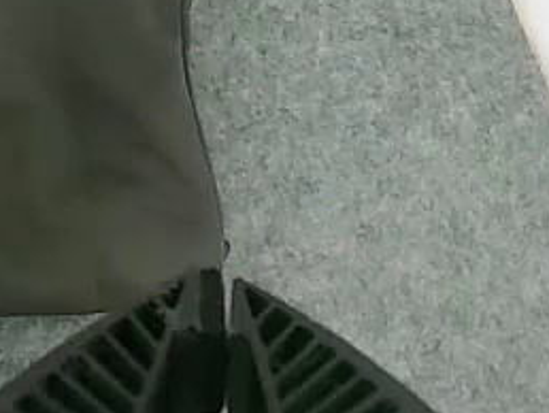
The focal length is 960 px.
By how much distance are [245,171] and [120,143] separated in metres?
0.071

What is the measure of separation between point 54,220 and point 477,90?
238 mm

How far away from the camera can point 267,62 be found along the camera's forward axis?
0.429 m

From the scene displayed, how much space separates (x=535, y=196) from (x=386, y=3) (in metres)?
0.124

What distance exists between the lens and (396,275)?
0.437m

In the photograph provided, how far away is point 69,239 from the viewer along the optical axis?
346mm

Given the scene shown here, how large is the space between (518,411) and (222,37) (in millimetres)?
220

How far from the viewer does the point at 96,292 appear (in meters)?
0.351

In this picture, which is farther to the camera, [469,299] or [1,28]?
[469,299]

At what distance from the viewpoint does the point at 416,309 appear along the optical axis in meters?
0.438

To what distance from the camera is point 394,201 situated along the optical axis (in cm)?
44.5

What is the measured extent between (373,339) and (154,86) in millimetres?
150

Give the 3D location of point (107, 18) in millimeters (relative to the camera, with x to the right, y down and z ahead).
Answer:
(-64, -72, 364)

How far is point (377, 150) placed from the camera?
1.469ft

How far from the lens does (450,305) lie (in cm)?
44.7

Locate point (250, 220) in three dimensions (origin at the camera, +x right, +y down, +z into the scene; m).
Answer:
(-0.010, 0.006, 0.410)

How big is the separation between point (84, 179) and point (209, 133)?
0.074 meters

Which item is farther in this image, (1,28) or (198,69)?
(198,69)

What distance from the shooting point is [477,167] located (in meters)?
0.474

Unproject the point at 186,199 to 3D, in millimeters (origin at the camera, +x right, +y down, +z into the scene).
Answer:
(-33, -3, 362)
